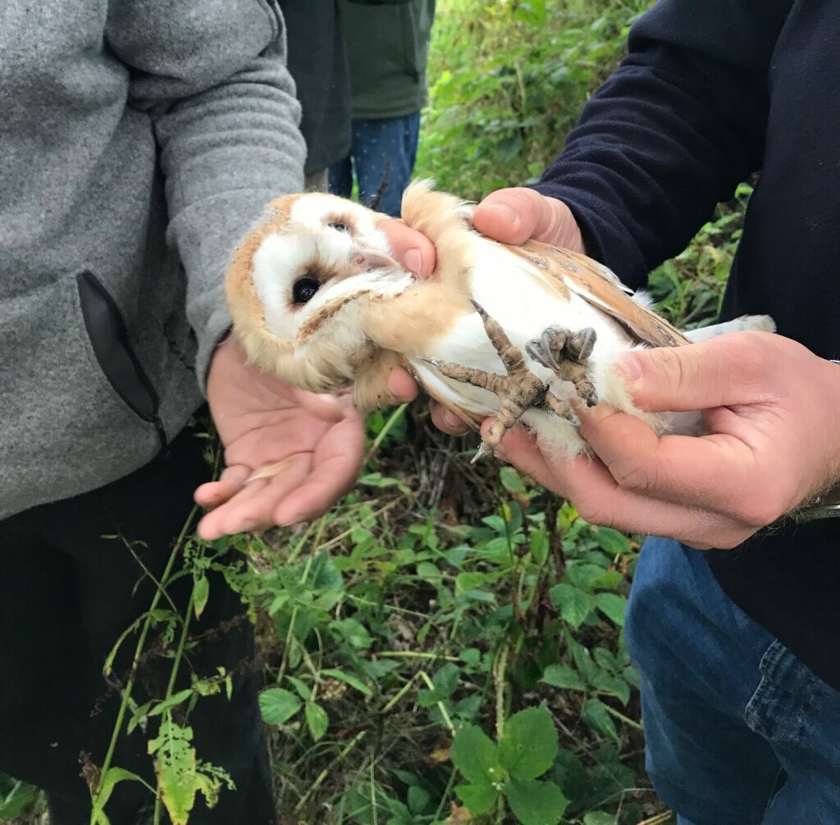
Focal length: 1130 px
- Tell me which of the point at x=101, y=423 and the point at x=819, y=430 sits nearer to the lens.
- That would be the point at x=819, y=430.
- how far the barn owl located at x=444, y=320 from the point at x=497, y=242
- Roughly 54 millimetres.
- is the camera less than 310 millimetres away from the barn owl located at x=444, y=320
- no
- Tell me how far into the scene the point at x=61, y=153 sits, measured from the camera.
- 545 millimetres from the camera.
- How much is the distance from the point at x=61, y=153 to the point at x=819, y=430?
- I'd say 369 millimetres.
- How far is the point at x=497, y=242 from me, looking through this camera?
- About 530 millimetres from the camera.
